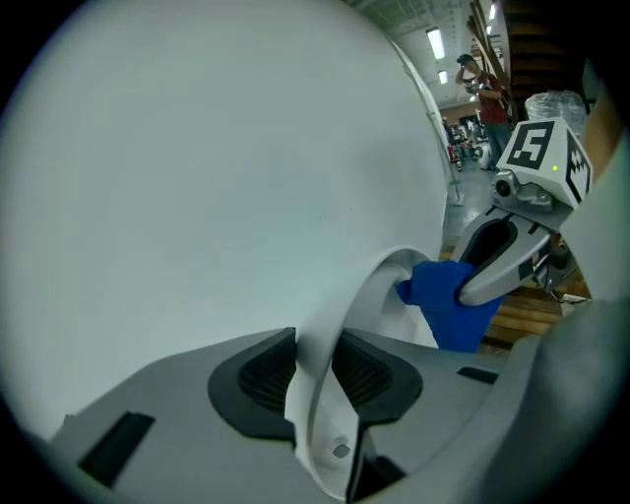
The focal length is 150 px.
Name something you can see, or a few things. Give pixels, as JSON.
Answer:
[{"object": "cloth", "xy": [449, 308]}]

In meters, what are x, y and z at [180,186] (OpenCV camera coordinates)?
(-0.146, -0.073, 0.123)

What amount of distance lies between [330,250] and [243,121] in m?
0.237

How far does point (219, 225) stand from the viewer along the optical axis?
15.4 cm

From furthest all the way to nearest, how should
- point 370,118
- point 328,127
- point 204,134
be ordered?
point 370,118 > point 328,127 > point 204,134

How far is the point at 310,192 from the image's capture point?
224 millimetres

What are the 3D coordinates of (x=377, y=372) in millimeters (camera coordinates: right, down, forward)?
(32, 61, 61)

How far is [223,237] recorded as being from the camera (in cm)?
15.8

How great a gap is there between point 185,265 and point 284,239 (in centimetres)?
12.7

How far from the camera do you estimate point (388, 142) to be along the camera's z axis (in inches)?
14.58

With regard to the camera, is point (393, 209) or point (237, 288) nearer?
point (237, 288)

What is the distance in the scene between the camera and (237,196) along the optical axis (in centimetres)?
16.3

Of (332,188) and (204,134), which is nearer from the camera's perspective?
(204,134)

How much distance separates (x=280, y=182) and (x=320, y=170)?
3.18 inches

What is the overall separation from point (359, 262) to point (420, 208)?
1.471 feet

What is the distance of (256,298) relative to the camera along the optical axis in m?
0.186

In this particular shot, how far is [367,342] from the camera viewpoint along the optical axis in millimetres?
80

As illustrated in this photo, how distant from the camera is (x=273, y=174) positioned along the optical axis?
186mm
